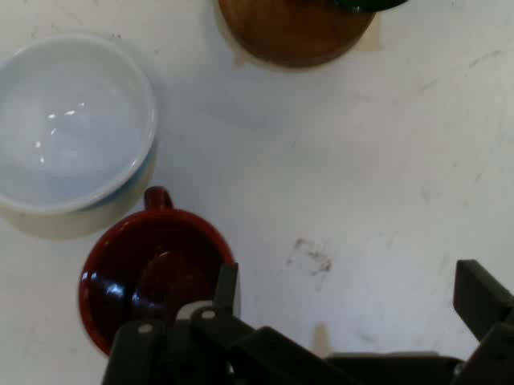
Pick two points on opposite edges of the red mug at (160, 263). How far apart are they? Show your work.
Physical span ~ 10.4 cm
Endpoints: (89, 336), (204, 219)
Span in the image = sqrt((204 - 89)**2 + (336 - 219)**2) = 164 px
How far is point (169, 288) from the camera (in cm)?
38.6
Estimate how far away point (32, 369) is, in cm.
37.9
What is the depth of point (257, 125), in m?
0.43
